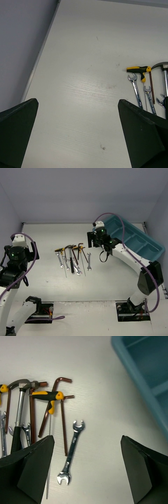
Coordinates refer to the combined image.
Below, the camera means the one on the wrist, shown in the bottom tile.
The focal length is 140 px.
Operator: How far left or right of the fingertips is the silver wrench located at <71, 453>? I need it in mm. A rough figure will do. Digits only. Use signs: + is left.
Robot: 36
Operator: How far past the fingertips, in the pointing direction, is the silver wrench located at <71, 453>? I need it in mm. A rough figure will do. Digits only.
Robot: 72
